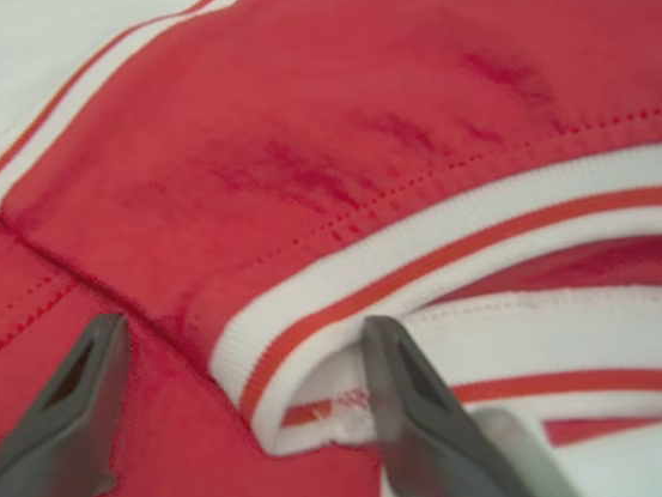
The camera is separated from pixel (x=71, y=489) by 7cm.
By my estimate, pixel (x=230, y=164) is 12cm from the camera.
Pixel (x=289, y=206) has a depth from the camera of 12cm.
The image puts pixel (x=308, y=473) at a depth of 10cm.
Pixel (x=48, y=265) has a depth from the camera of 12cm.
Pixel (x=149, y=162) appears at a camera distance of 12cm.
